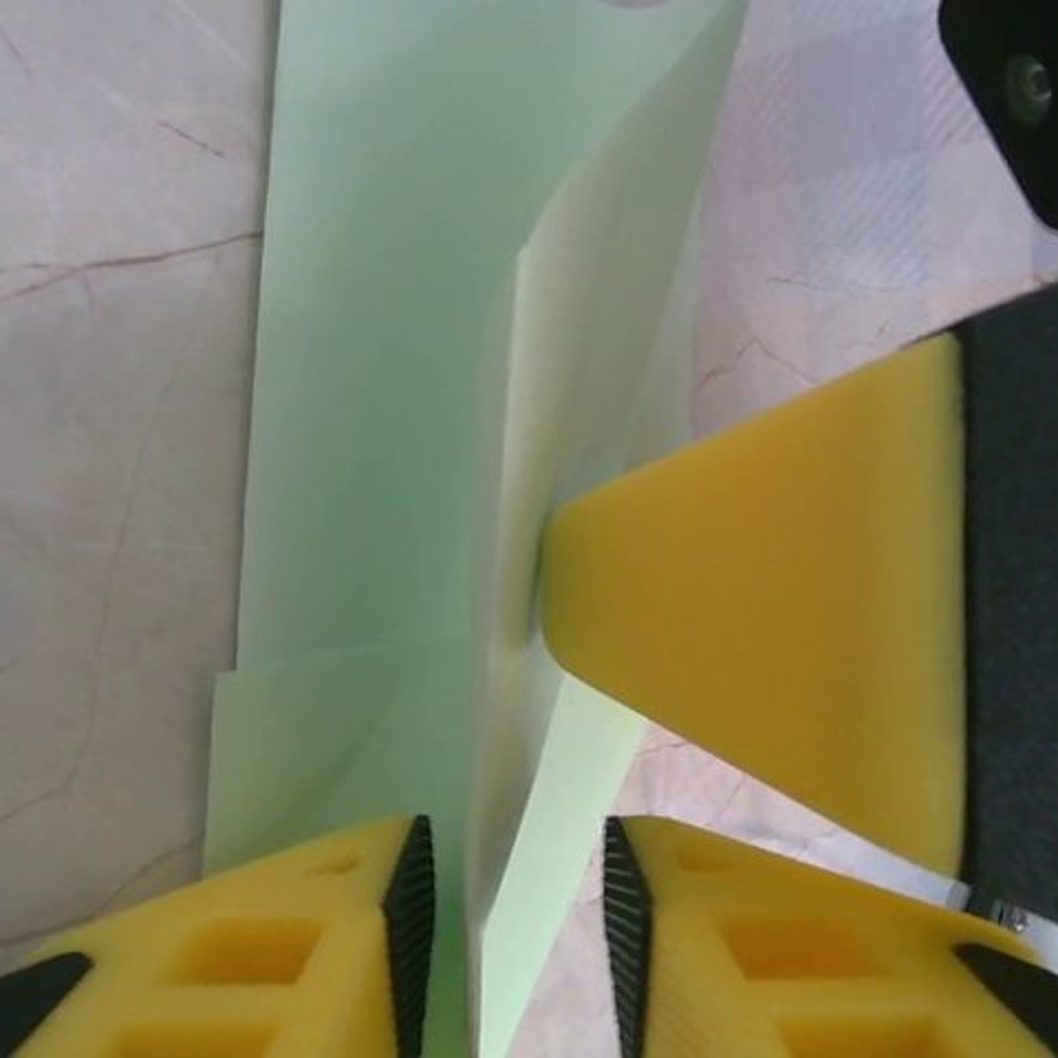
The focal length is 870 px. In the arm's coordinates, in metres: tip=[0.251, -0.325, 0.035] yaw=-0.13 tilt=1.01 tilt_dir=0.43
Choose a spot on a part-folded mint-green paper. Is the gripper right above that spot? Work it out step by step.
Part-folded mint-green paper: at (474, 314)
Where the gripper would land: (503, 855)
Gap right in the image ≈ 0.012 m (as if seen from straight overhead; perspective puts the point's pixel left of the landing spot)
Gap up in the image ≈ 0.063 m
Image right, in the arm's axes = (cos(yaw), sin(yaw)) = (cos(-0.13), sin(-0.13)) = (0.992, -0.130)
Image up, in the arm's axes = (-sin(yaw), cos(yaw)) = (0.130, 0.992)
Move = gap right · image right + gap up · image up = 0.012 · (0.992, -0.130) + 0.063 · (0.130, 0.992) = (0.020, 0.061) m
New position = tip + move = (0.251, -0.325) + (0.020, 0.061) = (0.271, -0.264) m
Length of the move = √(0.020² + 0.061²) = 0.064 m
Lined up (within 0.02 m)? 0.064 ≥ 0.02, so no
